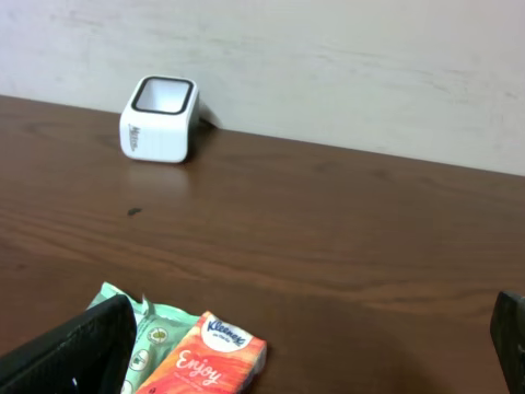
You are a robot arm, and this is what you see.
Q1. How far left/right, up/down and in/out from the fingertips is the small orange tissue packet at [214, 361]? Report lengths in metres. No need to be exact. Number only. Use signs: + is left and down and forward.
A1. (+0.06, +0.11, +0.08)

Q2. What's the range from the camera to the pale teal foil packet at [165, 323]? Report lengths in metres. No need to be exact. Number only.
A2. 0.24

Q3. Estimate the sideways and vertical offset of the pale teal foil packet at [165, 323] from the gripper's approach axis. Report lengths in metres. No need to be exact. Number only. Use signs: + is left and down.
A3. (+0.10, +0.11)

